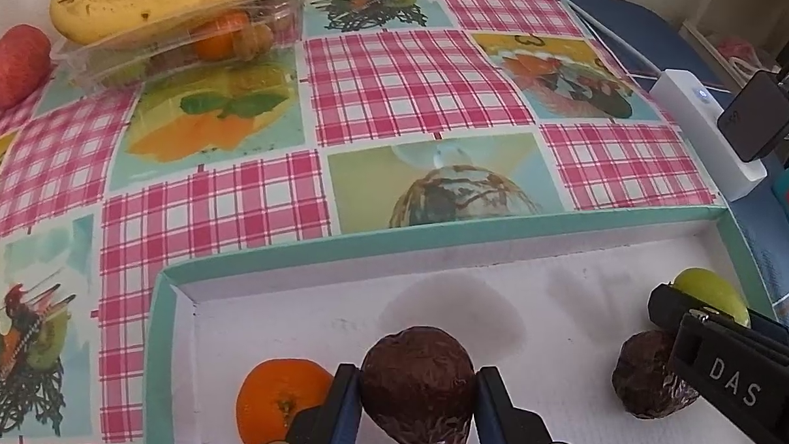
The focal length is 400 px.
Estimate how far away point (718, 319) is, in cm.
9.9
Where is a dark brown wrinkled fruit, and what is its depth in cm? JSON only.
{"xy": [417, 402], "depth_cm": 9.7}
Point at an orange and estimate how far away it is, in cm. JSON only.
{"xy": [279, 399], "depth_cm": 11.1}
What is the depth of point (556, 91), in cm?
22.8
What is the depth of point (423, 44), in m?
0.247
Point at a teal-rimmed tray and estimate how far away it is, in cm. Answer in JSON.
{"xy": [446, 229], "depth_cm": 14.8}
